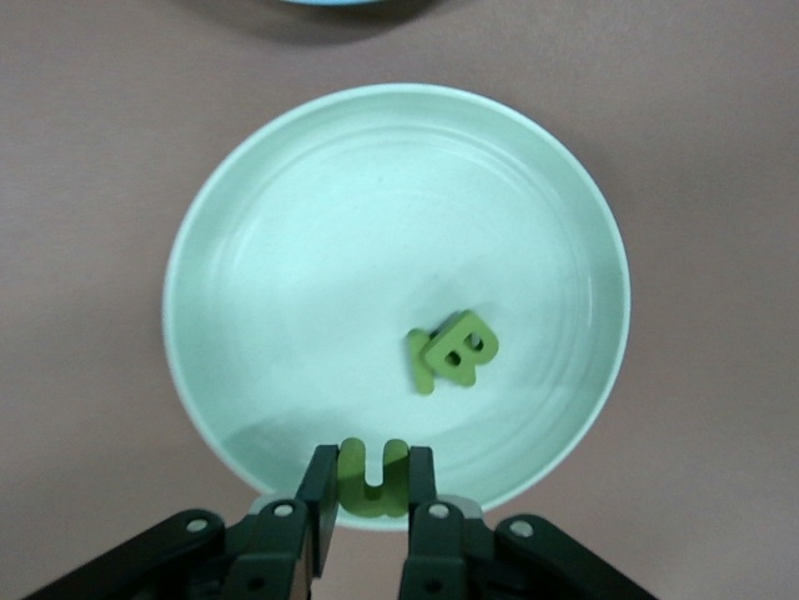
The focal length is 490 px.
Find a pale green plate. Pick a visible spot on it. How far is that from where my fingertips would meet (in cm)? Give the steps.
Where the fingertips would meet: at (373, 488), depth ≈ 16.4 cm
Pale green plate: at (387, 209), depth ≈ 21.6 cm
Forward = object depth - fingertip depth = 21.6 - 16.4 = 5.2 cm
Right of the fingertips ≈ 0.3 cm
Down from the fingertips ≈ -10.5 cm
Total distance = sqrt(forward^2 + right^2 + down^2) = sqrt(5.2^2 + 0.3^2 + (-10.5)^2) = 11.7 cm
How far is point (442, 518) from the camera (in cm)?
11.5
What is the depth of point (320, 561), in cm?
12.8
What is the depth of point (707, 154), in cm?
22.3
